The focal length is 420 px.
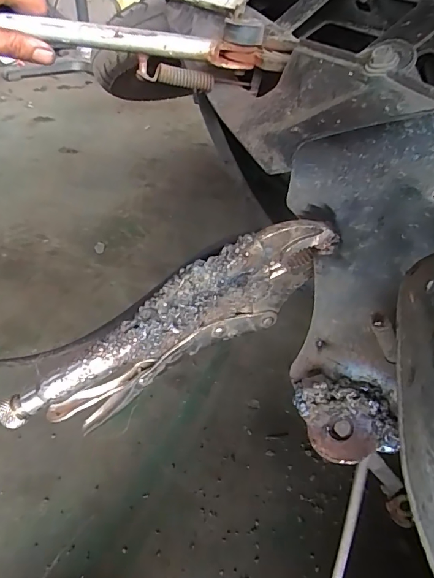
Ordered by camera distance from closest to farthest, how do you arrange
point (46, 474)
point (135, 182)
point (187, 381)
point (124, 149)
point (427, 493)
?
point (427, 493)
point (46, 474)
point (187, 381)
point (135, 182)
point (124, 149)

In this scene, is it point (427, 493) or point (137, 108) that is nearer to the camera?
point (427, 493)

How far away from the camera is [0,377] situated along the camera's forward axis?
19.89 inches

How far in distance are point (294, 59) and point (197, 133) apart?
2.781 ft

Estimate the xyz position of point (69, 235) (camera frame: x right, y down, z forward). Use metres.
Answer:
(-0.261, -0.095, 0.739)

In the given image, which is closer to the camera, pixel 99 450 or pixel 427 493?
pixel 427 493

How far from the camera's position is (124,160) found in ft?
3.171

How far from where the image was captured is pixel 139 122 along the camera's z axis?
1175 mm

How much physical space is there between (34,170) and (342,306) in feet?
2.903

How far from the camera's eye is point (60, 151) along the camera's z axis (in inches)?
39.32

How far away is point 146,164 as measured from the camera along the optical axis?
3.110 feet

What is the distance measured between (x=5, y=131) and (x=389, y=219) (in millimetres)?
1145

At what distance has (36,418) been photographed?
0.468m

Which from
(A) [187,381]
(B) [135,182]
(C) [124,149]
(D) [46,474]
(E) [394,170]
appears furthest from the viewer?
(C) [124,149]

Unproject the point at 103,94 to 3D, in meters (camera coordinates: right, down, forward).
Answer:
(-0.370, -0.633, 1.356)

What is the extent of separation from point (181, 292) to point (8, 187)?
782 mm

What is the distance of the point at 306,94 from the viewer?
0.293 meters

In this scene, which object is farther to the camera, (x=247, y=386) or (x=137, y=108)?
(x=137, y=108)

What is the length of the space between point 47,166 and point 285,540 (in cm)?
86.9

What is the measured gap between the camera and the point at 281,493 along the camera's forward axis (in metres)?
0.427

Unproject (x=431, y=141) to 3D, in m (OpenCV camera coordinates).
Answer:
(0.120, -0.083, 0.236)

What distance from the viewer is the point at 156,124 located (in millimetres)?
1156

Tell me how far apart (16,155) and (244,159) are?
2.397 ft
